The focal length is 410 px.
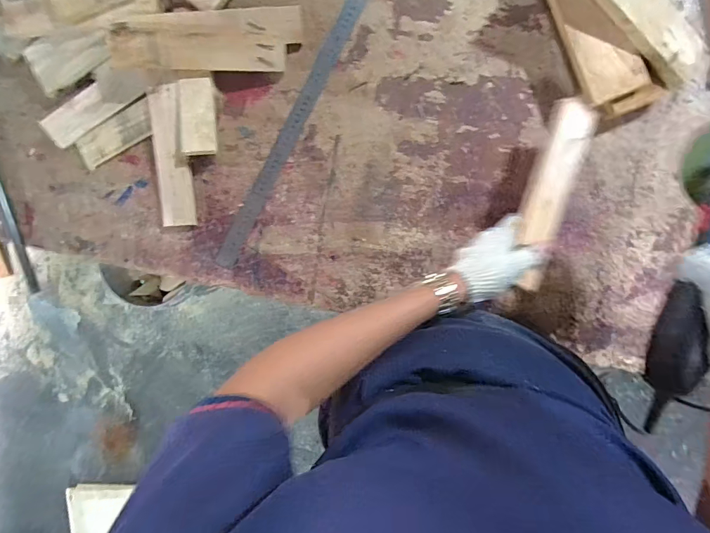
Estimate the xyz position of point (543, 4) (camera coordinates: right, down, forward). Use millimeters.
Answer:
(257, -358, 560)

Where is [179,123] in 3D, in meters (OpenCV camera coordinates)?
(-0.257, -0.209, 0.599)

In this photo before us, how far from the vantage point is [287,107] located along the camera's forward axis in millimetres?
613

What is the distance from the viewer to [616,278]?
57.9 cm

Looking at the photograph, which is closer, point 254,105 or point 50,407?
point 254,105

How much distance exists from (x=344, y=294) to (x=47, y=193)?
49.8cm

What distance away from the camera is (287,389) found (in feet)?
1.31

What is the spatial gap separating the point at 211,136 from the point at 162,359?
108.9 centimetres

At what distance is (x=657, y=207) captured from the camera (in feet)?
1.85

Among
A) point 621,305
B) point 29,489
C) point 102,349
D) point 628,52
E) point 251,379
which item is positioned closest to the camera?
point 251,379

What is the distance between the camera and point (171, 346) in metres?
1.42

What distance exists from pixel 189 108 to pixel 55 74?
0.687 ft

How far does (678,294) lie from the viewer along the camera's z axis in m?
0.39

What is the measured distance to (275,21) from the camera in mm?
582

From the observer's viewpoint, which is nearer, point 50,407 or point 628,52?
point 628,52

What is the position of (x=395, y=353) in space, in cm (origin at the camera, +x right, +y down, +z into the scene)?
(4.2, 9.0, 42.6)

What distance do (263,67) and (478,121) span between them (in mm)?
321

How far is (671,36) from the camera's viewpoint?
51.2 cm

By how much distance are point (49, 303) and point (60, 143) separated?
98.5 centimetres

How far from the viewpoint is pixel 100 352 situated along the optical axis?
1.42 meters

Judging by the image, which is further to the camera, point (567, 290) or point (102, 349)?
point (102, 349)

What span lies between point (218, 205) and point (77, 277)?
1.07 meters

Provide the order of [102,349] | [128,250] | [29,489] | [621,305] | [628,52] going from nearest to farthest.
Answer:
[628,52] < [621,305] < [128,250] < [102,349] < [29,489]
